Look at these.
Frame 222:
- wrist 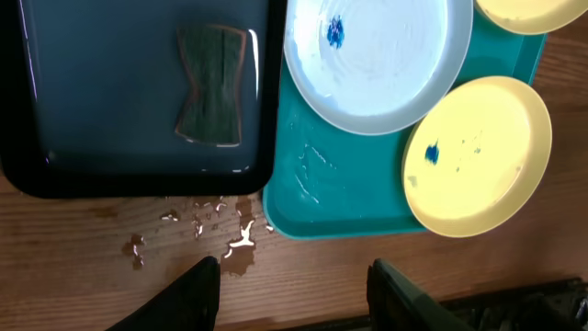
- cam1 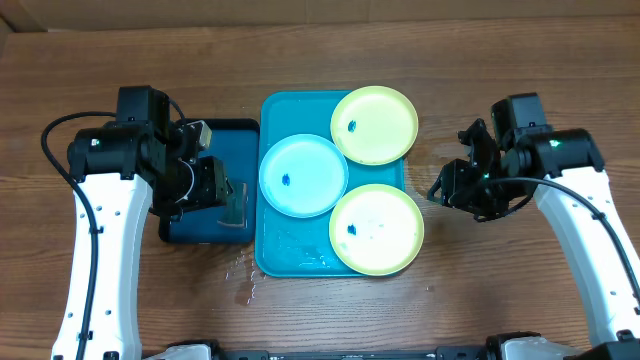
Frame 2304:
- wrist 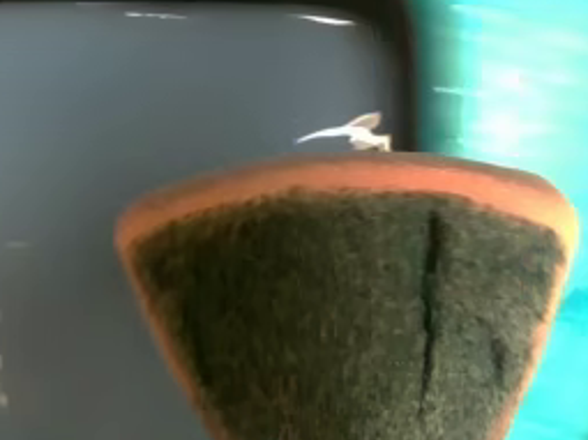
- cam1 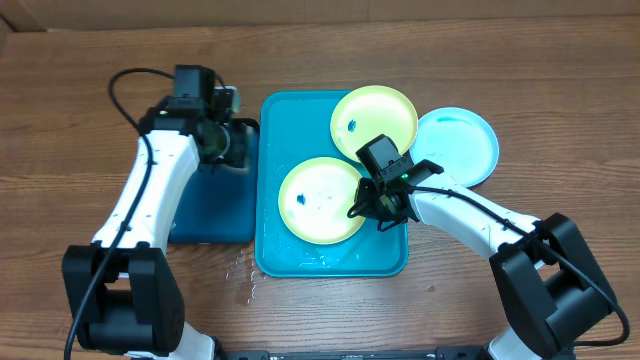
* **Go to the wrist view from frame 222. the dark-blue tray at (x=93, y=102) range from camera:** 9 inches
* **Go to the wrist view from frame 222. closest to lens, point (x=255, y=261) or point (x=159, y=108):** point (x=159, y=108)
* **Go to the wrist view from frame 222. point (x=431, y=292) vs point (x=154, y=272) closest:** point (x=154, y=272)
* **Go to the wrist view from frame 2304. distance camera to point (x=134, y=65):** 8 inches
